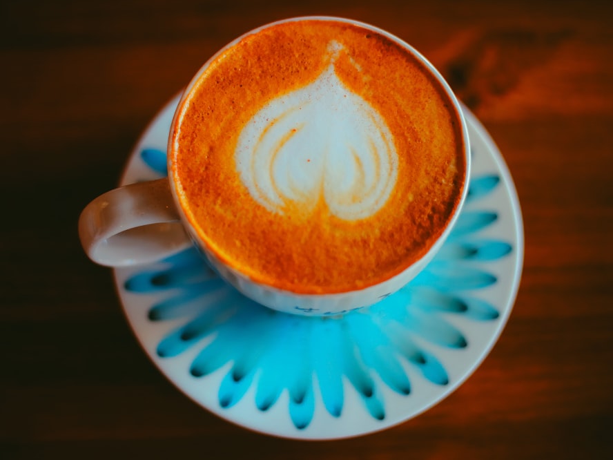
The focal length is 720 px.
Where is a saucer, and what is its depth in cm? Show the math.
Location: (341, 347)
Edge pixels: (142, 345), (515, 295)
Apparent size = √((515 − 142)² + (345 − 295)²) = 376 px
Real size ≈ 13.4 cm
Depth = focal length × real size ÷ apparent size = 720 × 13.4 ÷ 376 = 25.7 cm
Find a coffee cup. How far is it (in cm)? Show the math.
Location: (299, 168)
Edge pixels: (81, 240), (462, 116)
Apparent size = √((462 − 81)² + (240 − 116)²) = 401 px
Real size ≈ 12.3 cm
Depth = focal length × real size ÷ apparent size = 720 × 12.3 ÷ 401 = 22.1 cm
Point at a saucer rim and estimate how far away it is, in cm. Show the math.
Location: (435, 398)
Edge pixels: (128, 324), (523, 260)
Apparent size = √((523 − 128)² + (324 − 260)²) = 400 px
Real size ≈ 14.6 cm
Depth = focal length × real size ÷ apparent size = 720 × 14.6 ÷ 400 = 26.3 cm
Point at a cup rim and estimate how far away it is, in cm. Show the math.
Location: (436, 77)
Edge pixels: (171, 129), (469, 177)
Apparent size = √((469 − 171)² + (177 − 129)²) = 302 px
Real size ≈ 9.2 cm
Depth = focal length × real size ÷ apparent size = 720 × 9.2 ÷ 302 = 21.9 cm
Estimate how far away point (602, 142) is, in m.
0.307
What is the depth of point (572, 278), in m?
0.293
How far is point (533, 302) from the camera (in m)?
0.291
